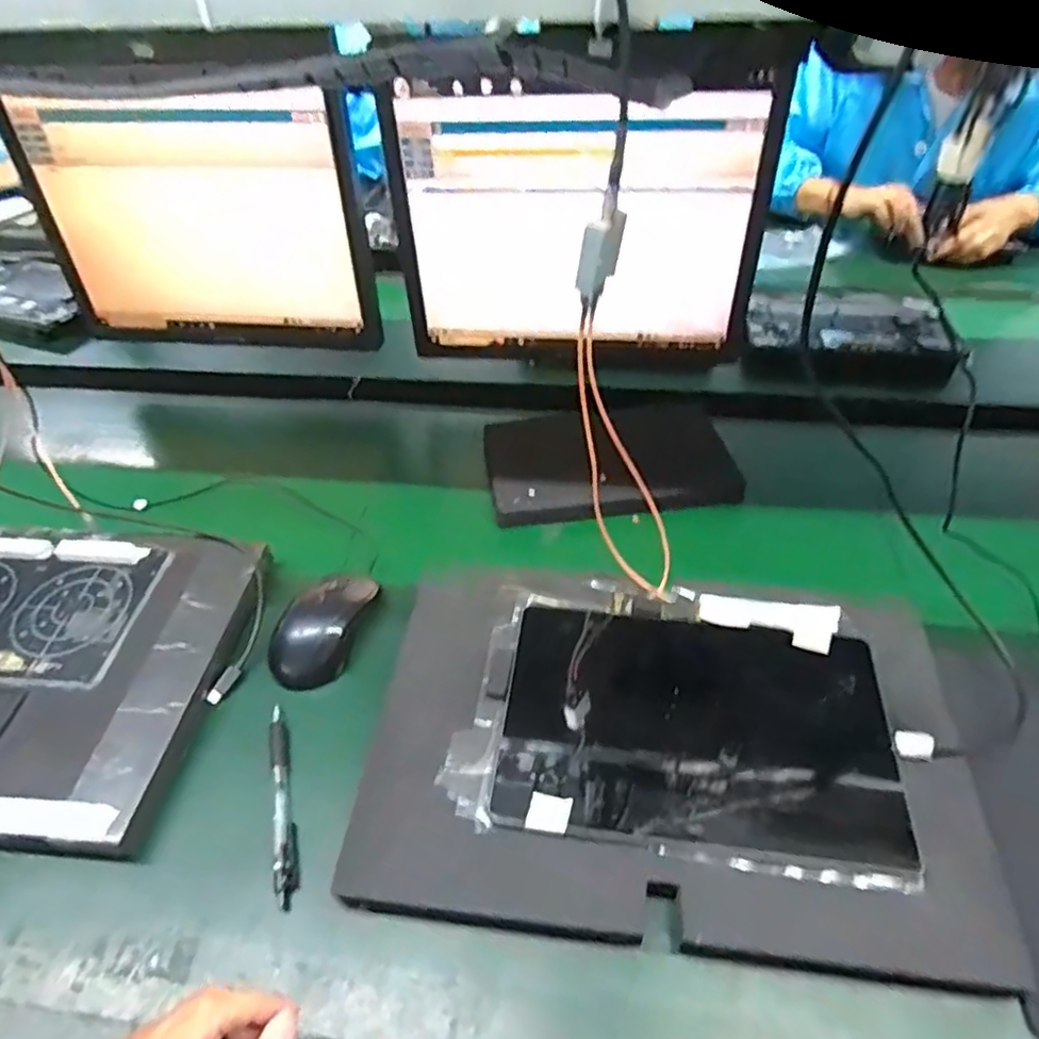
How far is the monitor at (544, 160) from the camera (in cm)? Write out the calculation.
Endpoints: (375, 102), (790, 102)
Real size ≈ 41.6 cm
Size in pixels = 790 - 375 = 415 px
Focal length ≈ 690 px
Depth = focal length · real size / size in pixels = 690 · 41.6 / 415 = 69.2 cm
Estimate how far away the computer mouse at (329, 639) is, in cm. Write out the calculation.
Endpoints: (344, 575), (289, 690)
Real size ≈ 10.4 cm
Size in pixels = √((344 - 289)² + (690 - 575)²) = 127 px
Depth = focal length · real size / size in pixels = 690 · 10.4 / 127 = 56.5 cm
